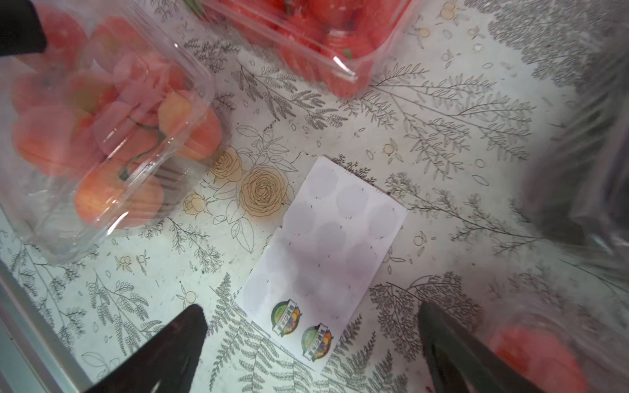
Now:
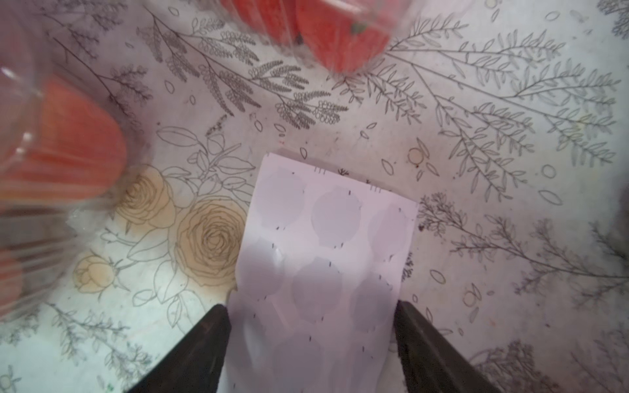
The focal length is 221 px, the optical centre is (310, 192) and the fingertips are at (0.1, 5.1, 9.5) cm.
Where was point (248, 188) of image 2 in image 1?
[284, 162]
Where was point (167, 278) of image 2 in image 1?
[233, 210]
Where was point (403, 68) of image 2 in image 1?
[384, 96]
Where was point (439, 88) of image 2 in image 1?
[407, 108]
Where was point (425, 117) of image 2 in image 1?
[396, 125]
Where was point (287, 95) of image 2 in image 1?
[312, 110]
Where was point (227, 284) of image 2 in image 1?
[266, 216]
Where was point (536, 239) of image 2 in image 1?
[468, 206]
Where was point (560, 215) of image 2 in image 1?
[486, 192]
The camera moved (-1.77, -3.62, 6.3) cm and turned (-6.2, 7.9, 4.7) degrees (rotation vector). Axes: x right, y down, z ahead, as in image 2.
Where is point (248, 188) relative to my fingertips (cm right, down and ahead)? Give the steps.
Same point in image 1: (284, 162)
Lens distortion: small
Without the rotation = (284, 162) rotated by (6.2, -7.9, -4.7) degrees = (248, 140)
Parallax in y = 140 - 188 = -48 px
Pixels from centre = 140 - 192 = -52 px
Depth = (focal length * move down - pixels from centre * move ahead) / parallax = (221 * (-3.62) - (-52) * 6.3) / (-48) = (-800.02 - (-327.6)) / (-48) = -472.42 / (-48) = 9.8 cm
Right of the camera = (x - centre x) * depth / focal length = (248 - 310) * 9.8 / 221 = -2.7 cm
Down from the camera = (y - centre y) * depth / focal length = (188 - 192) * 9.8 / 221 = -0.2 cm
Offset = (right, down, depth) - fingertips = (-2.7, -0.2, 9.8) - (0.1, 5.1, 9.5) = (-2.8, -5.3, 0.3) cm
Between the fingers? no
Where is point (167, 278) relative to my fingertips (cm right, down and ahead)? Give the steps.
Same point in image 1: (233, 210)
Lens distortion: small
Without the rotation = (233, 210) rotated by (6.2, -7.9, -4.7) degrees = (198, 194)
Parallax in y = 194 - 278 = -84 px
Pixels from centre = 194 - 192 = 2 px
Depth = (focal length * move down - pixels from centre * move ahead) / parallax = (221 * (-3.62) - 2 * 6.3) / (-84) = (-800.02 - 12.6) / (-84) = -812.62 / (-84) = 9.7 cm
Right of the camera ~ -6.3 cm
Down from the camera ~ 3.5 cm
Offset = (right, down, depth) - fingertips = (-6.3, 3.5, 9.7) - (0.1, 5.1, 9.5) = (-6.4, -1.6, 0.2) cm
Between the fingers? no
